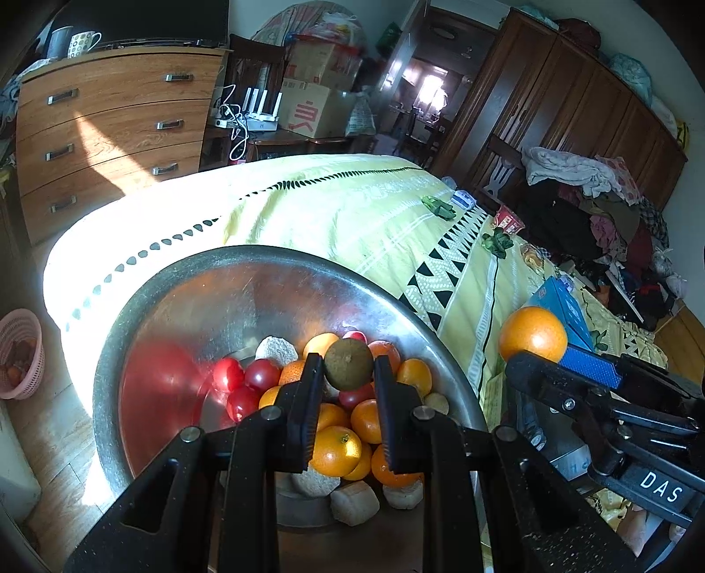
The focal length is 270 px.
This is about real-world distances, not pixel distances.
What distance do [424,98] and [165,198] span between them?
495.4 centimetres

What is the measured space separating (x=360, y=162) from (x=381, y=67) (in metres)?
1.533

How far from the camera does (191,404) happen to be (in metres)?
0.162

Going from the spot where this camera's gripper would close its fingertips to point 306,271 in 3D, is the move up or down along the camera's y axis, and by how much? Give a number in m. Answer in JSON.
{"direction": "up", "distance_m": 0.056}

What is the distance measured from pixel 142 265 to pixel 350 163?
0.678 meters

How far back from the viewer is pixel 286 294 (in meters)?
0.248

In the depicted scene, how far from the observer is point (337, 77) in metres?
1.231

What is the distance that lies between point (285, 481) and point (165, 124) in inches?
41.47

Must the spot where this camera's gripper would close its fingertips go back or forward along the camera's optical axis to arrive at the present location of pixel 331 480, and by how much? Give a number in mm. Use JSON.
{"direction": "forward", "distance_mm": 27}

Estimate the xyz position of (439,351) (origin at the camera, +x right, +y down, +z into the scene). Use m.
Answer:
(0.088, 0.058, 0.258)

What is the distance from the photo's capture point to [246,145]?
3.360 feet

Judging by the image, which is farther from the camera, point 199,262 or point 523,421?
point 523,421

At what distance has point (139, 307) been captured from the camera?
0.398 feet

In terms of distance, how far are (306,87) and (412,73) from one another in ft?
13.167

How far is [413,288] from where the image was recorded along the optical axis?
41.7cm

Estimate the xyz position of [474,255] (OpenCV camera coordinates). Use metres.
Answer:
(0.327, -0.102, 0.665)

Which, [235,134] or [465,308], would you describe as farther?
[235,134]

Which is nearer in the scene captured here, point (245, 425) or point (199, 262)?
point (245, 425)

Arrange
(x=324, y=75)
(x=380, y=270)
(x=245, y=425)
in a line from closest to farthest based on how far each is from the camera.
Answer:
1. (x=245, y=425)
2. (x=380, y=270)
3. (x=324, y=75)

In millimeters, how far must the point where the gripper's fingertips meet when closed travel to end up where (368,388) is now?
95

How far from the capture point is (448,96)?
129.83 inches

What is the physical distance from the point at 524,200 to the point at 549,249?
1.081 feet

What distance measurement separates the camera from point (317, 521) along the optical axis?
14.6cm

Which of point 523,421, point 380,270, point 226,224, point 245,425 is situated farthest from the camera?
point 380,270

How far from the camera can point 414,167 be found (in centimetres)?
113.4

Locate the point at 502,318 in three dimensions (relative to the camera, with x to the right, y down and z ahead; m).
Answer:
(0.311, 0.050, 0.496)

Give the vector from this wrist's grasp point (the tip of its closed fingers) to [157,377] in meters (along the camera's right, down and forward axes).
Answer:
(-0.120, 0.017, 0.000)
